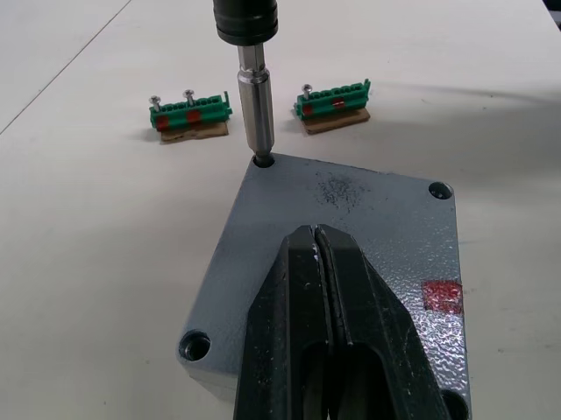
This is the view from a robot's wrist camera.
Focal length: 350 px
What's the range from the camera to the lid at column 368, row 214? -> roughly 110 millimeters
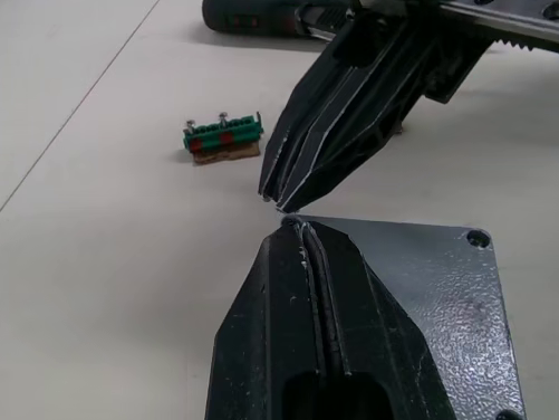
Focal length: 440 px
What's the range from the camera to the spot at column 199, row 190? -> roughly 246 millimeters
